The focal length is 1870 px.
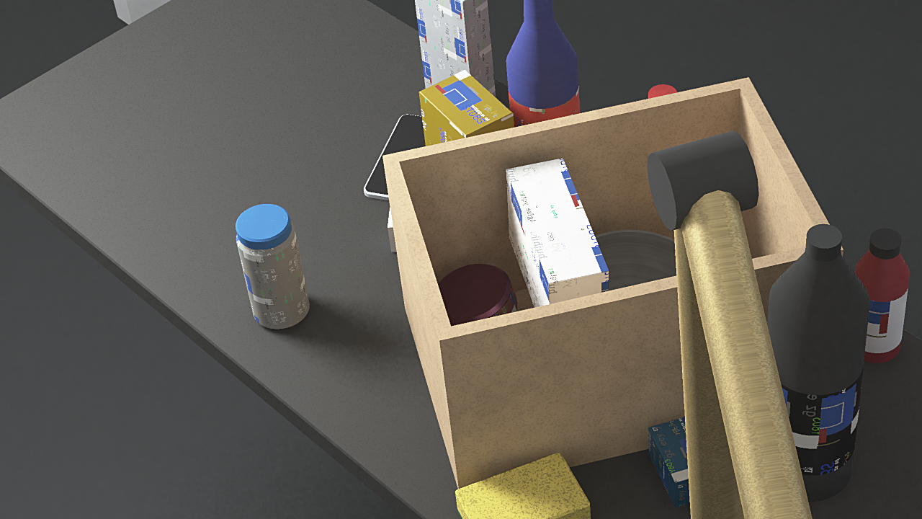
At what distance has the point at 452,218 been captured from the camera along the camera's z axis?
75.52 inches

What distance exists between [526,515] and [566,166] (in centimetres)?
36.7

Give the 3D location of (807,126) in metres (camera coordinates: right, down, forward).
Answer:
(0.642, -0.246, 3.468)

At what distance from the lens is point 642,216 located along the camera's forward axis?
1979 mm

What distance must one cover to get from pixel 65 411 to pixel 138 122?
3.212 feet

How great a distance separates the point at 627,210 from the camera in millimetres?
1968

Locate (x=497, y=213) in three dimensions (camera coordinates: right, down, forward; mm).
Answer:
(37, -48, 1928)

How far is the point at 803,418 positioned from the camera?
5.594 feet

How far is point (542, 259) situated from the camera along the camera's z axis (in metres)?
1.778

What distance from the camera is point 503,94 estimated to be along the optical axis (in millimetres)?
2252

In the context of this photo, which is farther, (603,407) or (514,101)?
(514,101)

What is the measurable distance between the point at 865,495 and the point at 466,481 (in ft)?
1.253

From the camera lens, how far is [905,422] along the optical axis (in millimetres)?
1847

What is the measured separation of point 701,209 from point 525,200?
49.1cm

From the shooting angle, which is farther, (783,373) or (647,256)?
(647,256)

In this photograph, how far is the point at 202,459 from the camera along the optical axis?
118.80 inches

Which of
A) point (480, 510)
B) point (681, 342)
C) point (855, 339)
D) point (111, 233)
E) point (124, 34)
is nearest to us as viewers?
point (681, 342)

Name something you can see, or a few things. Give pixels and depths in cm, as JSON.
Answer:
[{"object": "box", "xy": [552, 235], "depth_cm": 180.0}, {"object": "bottle", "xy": [820, 357], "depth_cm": 164.4}]
